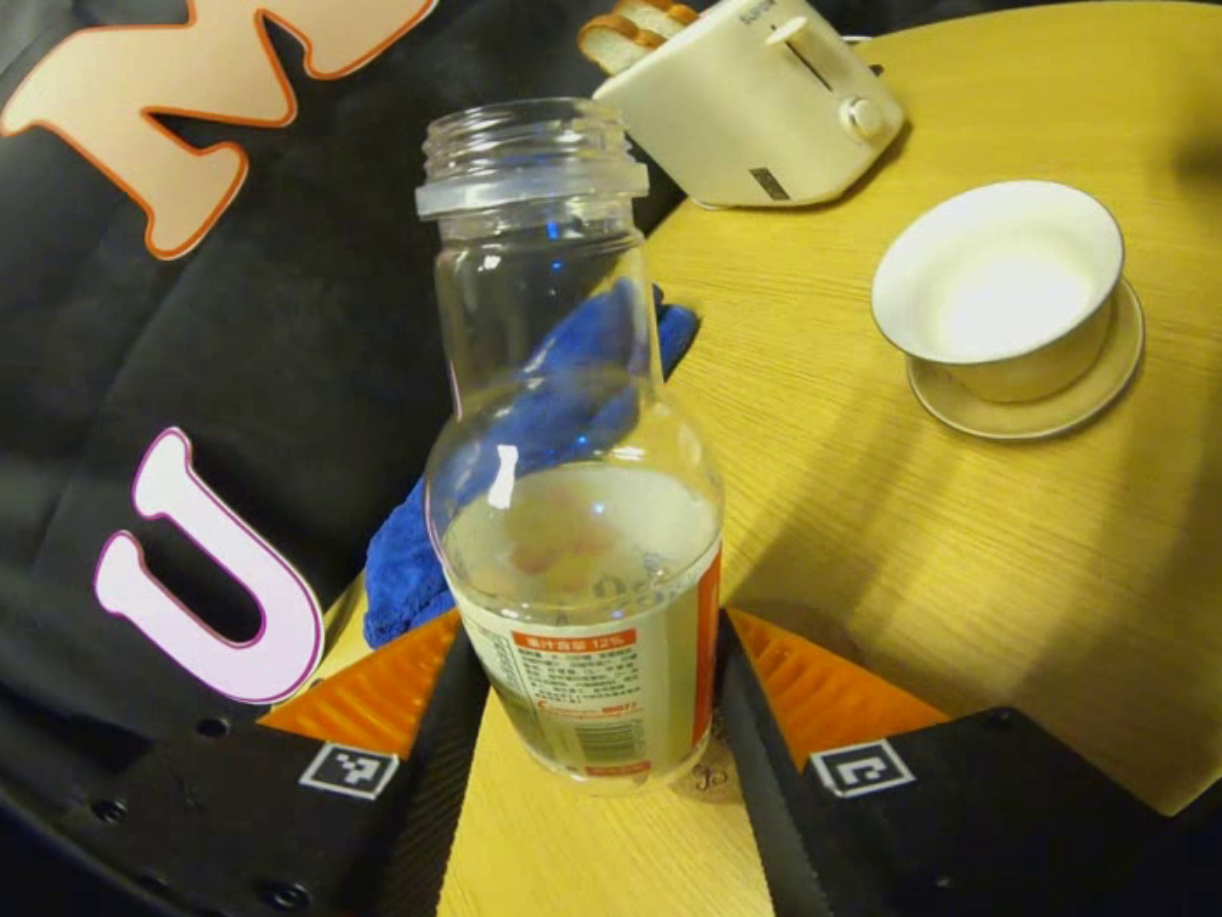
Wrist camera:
Q1. Could you tell me the width of the bottle (centimeters)? Answer in JSON.
A1. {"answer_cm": 4.8}

Q2. What's the z-distance of the bottle from the camera (centimeters)? Answer in JSON.
A2. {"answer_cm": 8.8}

Q3. Which object has the greater depth, the cup or the coaster? Answer in JSON.
A3. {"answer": "cup"}

